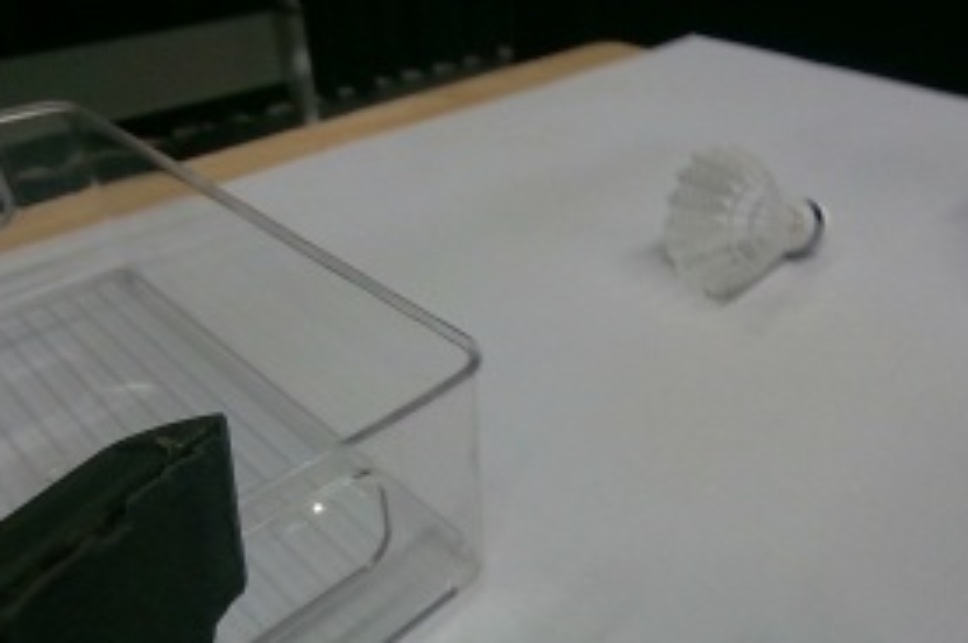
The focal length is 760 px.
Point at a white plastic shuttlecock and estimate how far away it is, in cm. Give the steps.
Pixel: (714, 246)
Opposite edges: (693, 282), (771, 175)
Apparent size = √((771 - 693)² + (282 - 175)²) = 132 px
Actual size ≈ 5.8 cm
Distance from the camera = focal length · actual size / apparent size = 760 · 5.8 / 132 = 33.4 cm
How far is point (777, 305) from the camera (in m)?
0.343
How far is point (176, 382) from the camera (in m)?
0.291
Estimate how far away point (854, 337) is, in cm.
32.5
